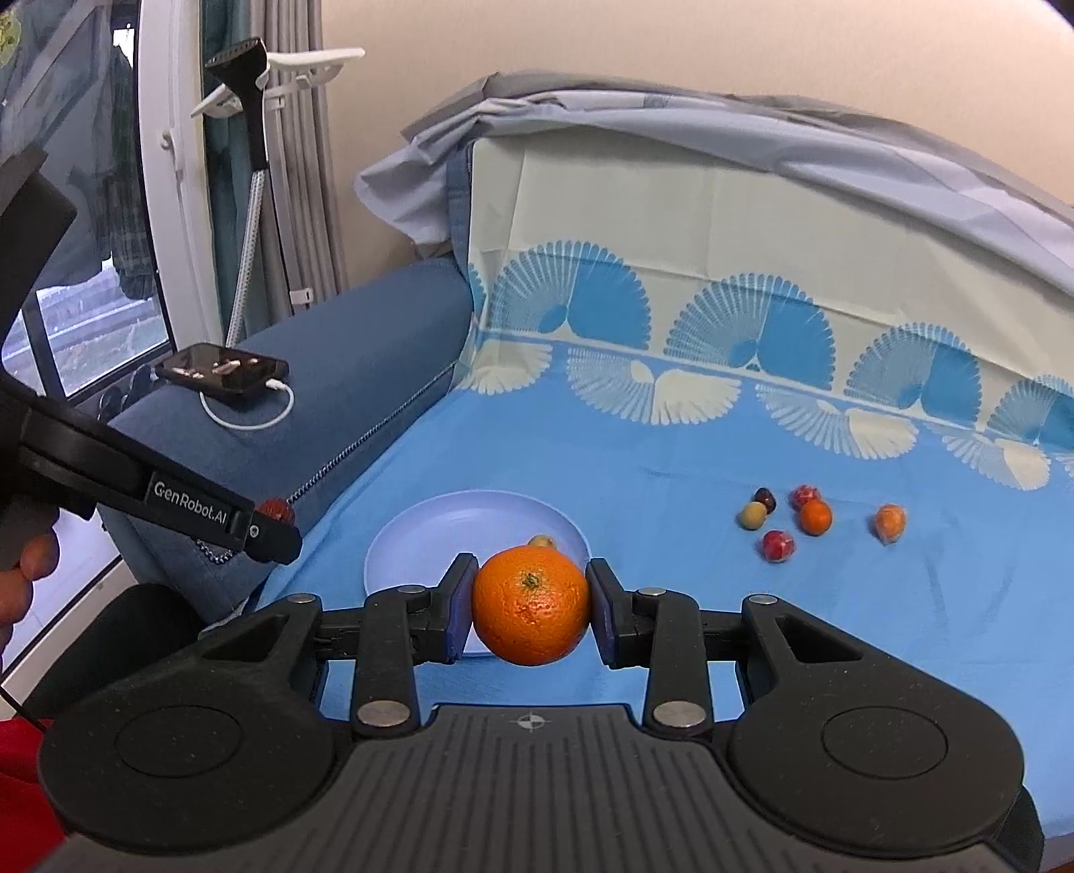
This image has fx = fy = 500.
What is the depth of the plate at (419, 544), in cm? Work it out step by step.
Real size ≈ 19.4 cm
Edge pixels: (369, 547), (574, 525)
Size in pixels = sqrt((574 - 369)^2 + (547 - 525)^2) = 206 px
Depth = focal length * real size / size in pixels = 500 * 19.4 / 206 = 47.1 cm
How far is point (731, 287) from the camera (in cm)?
70.3
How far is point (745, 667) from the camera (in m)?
0.08
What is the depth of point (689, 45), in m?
0.65
